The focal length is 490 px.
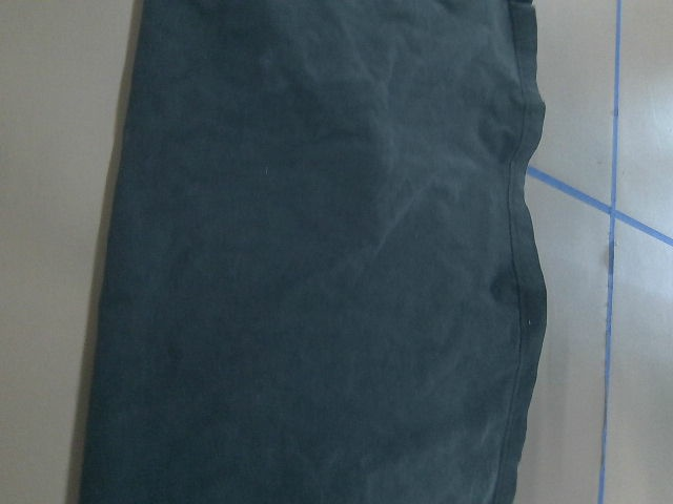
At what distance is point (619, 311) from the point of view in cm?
57.5

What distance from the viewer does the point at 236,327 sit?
0.972ft

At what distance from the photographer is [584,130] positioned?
1.846 ft

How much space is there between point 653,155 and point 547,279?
313 millimetres

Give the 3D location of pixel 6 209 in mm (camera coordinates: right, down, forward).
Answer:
(-162, -22, 239)

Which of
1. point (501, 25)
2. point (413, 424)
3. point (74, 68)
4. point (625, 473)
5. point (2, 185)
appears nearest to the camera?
point (2, 185)

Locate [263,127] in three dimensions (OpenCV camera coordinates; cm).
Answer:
(-4.7, -8.1, 31.3)

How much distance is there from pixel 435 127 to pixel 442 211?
0.227 feet

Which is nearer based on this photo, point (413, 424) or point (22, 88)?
point (22, 88)

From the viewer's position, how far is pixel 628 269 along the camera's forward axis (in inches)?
23.39

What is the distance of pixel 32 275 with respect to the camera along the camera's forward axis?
24.3 centimetres

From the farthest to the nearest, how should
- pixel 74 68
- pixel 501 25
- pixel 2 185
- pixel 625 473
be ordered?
1. pixel 625 473
2. pixel 501 25
3. pixel 74 68
4. pixel 2 185

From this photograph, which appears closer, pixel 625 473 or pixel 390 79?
pixel 390 79

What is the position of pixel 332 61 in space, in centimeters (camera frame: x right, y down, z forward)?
(-0.3, -13.4, 33.9)

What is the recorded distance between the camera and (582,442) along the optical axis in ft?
1.672

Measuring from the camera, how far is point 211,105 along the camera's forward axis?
0.971 ft

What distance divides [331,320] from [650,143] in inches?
22.39

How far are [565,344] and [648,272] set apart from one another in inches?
8.33

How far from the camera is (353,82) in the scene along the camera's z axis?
34.6cm

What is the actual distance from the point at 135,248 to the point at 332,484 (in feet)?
0.639

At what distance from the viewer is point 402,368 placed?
0.364m

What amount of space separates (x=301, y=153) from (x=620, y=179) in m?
0.465

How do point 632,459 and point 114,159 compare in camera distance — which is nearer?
point 114,159
